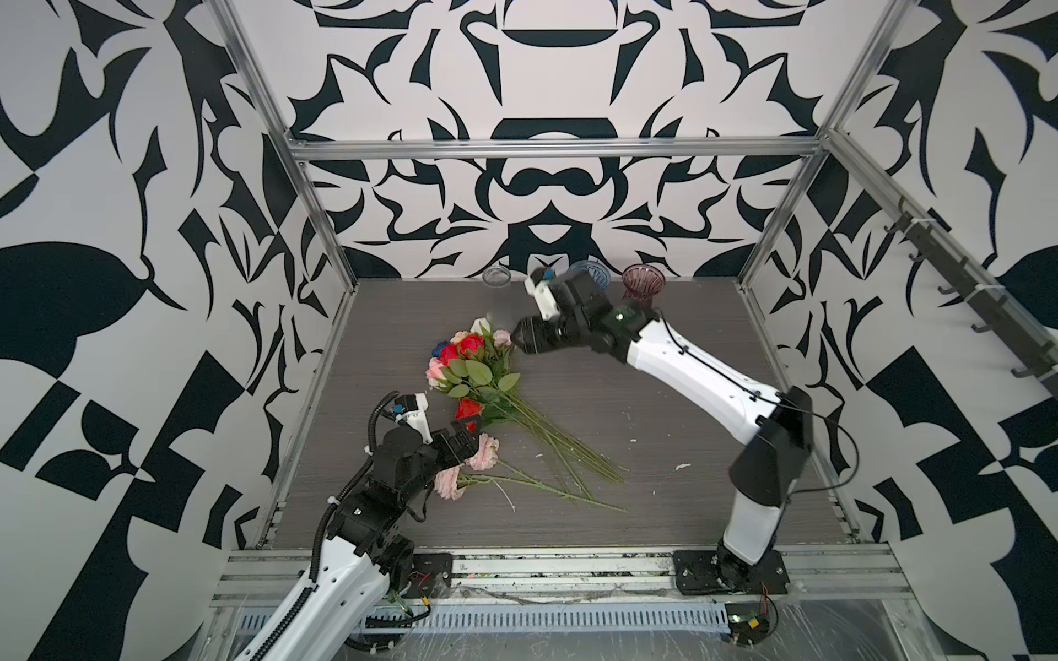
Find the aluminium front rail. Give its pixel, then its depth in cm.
(243, 579), 77.0 cm
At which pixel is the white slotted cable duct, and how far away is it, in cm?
(683, 616), 71.8 cm
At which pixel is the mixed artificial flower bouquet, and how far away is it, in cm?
(516, 443), 91.8 cm
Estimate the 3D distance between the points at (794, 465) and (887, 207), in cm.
57.1
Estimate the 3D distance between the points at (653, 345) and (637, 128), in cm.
62.6
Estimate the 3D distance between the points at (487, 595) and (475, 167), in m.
0.902
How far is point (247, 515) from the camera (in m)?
0.830
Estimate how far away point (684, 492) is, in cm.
86.8
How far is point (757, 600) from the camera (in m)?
0.732
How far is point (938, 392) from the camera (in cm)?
68.5
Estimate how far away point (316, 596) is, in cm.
49.8
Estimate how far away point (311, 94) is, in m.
0.884
